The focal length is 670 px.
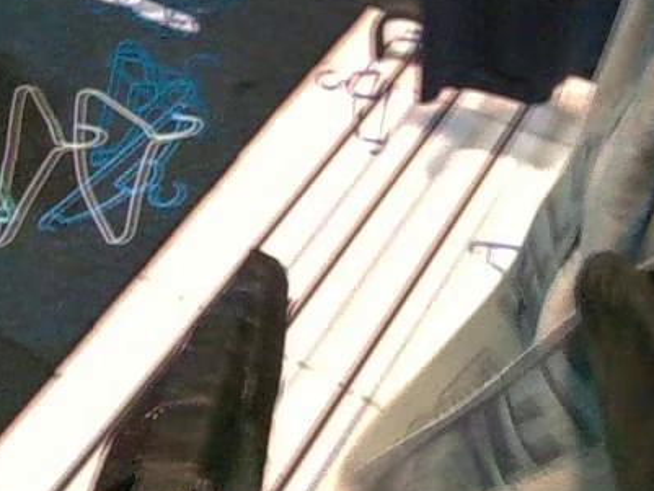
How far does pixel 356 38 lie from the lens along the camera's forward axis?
129.6 centimetres

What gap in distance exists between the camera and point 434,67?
0.969m

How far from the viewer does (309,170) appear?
1.129m

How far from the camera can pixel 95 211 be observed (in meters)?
1.105

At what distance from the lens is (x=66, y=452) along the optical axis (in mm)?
903

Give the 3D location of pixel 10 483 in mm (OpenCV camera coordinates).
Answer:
(-410, 309, 888)

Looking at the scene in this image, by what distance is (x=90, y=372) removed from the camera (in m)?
0.962

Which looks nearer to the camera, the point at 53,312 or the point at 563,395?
the point at 563,395

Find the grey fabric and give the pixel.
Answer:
(517,485)

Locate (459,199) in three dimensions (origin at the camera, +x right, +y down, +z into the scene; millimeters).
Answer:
(220, -76, 1088)

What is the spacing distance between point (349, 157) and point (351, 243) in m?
0.173

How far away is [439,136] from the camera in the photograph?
1161 mm

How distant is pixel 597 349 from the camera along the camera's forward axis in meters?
0.093

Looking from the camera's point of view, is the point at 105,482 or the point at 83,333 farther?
the point at 83,333

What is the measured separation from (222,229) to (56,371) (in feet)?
1.044

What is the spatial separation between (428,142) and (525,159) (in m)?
0.174

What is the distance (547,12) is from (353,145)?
40.6 cm

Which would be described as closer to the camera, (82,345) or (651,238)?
(651,238)
